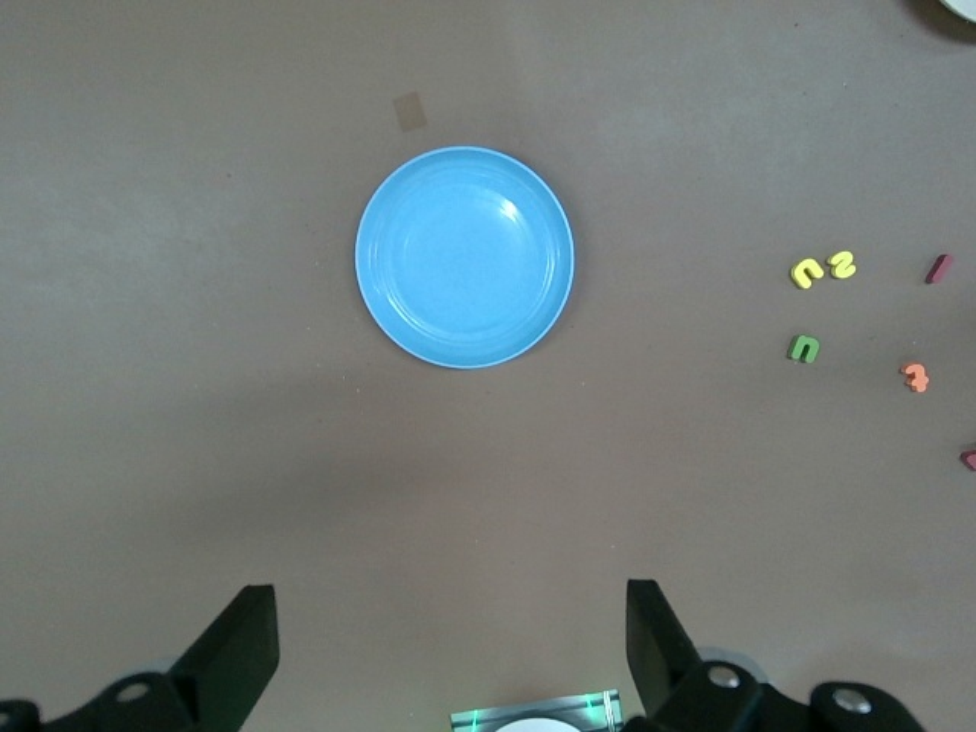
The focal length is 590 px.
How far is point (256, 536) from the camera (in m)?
0.622
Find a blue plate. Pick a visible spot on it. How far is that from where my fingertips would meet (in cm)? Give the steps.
Where the fingertips would meet: at (455, 596), depth ~ 16.4 cm
Blue plate: at (465, 256), depth ~ 54.8 cm
Forward = object depth - fingertip depth = 54.8 - 16.4 = 38.4 cm
Right of the fingertips ~ -1.4 cm
Down from the fingertips ~ -16.9 cm
Straight-line distance = sqrt(forward**2 + right**2 + down**2) = sqrt(38.4**2 + (-1.4)**2 + (-16.9)**2) = 42.0 cm
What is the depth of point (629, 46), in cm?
51.1
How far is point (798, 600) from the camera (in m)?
0.637
